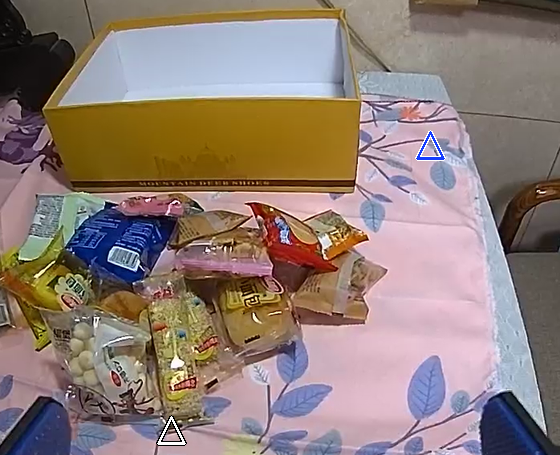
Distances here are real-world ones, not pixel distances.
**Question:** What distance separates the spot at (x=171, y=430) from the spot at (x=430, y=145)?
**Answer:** 43.6 cm

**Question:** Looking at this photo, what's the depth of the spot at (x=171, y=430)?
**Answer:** 35.2 cm

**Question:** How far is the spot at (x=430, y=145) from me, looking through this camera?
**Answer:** 58.1 cm

